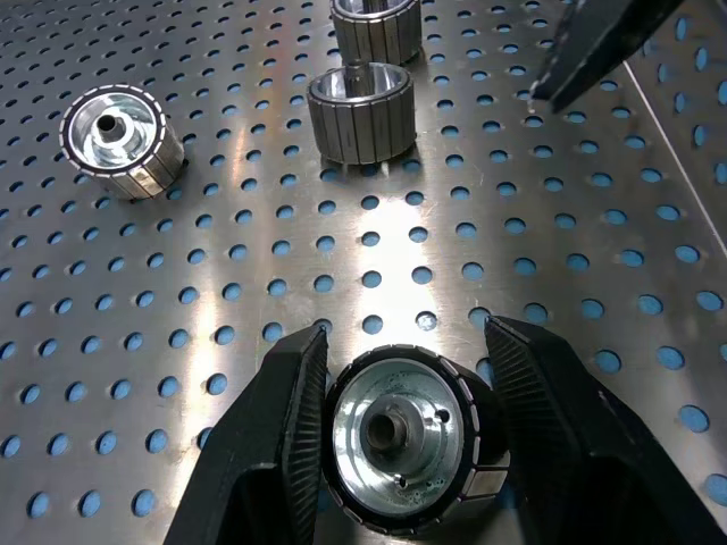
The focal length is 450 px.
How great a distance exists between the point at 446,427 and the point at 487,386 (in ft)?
0.084

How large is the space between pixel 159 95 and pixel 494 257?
6.69 inches

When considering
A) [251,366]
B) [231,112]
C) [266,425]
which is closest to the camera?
[266,425]

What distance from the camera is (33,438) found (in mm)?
126

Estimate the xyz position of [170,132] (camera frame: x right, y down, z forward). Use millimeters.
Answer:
(-72, -54, 166)

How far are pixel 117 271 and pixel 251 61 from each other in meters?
0.116

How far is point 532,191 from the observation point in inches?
5.70

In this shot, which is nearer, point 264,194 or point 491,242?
point 491,242

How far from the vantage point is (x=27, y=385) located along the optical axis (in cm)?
13.6

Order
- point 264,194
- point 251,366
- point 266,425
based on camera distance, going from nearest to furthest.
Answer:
point 266,425 < point 251,366 < point 264,194

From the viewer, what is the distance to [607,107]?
15.8 centimetres

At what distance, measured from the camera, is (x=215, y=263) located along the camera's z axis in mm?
149

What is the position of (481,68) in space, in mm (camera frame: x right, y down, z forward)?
(46, -84, 181)

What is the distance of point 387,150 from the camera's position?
15.5 centimetres

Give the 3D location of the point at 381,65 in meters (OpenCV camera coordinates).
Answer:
(0.006, -0.076, 0.161)

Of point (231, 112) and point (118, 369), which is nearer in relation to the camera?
point (118, 369)

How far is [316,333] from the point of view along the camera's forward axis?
0.105m

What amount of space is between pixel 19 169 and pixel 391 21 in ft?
0.557

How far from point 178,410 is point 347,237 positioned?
0.071 metres

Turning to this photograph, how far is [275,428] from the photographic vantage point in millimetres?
70

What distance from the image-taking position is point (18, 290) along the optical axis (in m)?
0.157

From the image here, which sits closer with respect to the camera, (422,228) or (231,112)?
(422,228)
